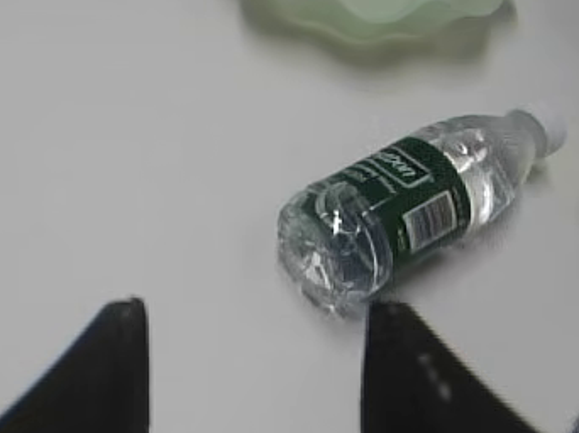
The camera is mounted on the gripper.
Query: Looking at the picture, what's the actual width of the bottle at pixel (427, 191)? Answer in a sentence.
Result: In reality, the bottle at pixel (427, 191) is 5.6 cm wide.
